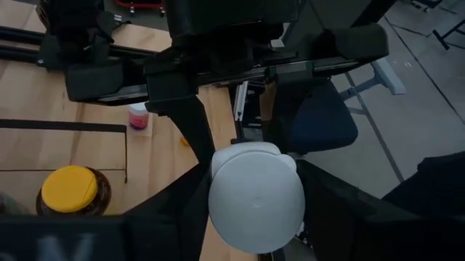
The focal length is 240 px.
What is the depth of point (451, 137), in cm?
250.0
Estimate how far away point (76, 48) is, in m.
0.478
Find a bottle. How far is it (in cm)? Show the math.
Position in the image: (138, 111)
Endpoints: (129, 116), (148, 116)
Size in the image = 148 - 129 = 19 px
True size ~ 3.5 cm
Depth = focal length * true size / size in the image = 240 * 3.5 / 19 = 44.2 cm
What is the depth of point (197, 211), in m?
0.077
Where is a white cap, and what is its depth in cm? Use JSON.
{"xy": [256, 196], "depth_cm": 9.3}
